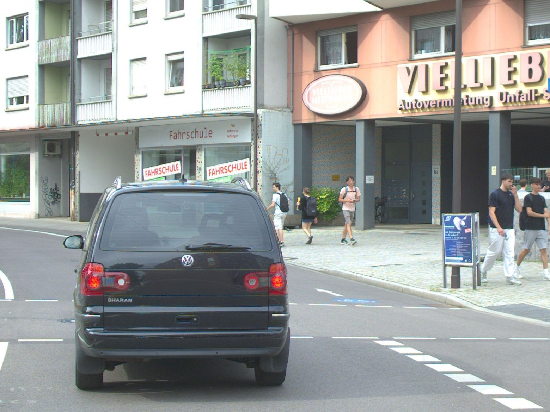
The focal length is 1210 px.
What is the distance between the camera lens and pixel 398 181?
142 ft

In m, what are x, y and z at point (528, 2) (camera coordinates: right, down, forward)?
(7.06, -5.64, 33.71)

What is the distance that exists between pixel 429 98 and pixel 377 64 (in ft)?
8.50

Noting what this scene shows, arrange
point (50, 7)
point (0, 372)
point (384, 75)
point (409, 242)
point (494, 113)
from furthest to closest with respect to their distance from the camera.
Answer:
1. point (50, 7)
2. point (384, 75)
3. point (494, 113)
4. point (409, 242)
5. point (0, 372)

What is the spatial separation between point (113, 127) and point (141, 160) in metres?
4.39

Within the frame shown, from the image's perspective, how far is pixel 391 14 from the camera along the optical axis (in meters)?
37.9

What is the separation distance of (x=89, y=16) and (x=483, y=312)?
3549cm

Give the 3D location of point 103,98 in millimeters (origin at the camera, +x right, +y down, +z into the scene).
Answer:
(-7237, -4522, 50910)

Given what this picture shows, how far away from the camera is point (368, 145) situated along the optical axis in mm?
38893

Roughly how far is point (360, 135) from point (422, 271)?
19.6 meters

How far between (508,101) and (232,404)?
26.1 metres

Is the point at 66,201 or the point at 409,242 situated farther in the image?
the point at 66,201

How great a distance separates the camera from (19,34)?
183ft

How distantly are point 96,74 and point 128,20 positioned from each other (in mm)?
3834

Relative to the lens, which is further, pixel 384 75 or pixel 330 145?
pixel 330 145

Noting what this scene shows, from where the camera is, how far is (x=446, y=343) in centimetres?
1373

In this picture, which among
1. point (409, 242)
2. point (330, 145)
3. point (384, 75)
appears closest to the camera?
point (409, 242)

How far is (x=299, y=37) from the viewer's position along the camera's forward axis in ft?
136

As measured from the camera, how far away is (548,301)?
18539 mm

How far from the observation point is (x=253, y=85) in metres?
41.3

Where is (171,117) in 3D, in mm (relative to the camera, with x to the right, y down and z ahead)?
(-3913, -3314, 45496)

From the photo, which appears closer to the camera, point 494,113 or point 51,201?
point 494,113

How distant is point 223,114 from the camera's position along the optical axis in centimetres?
4287
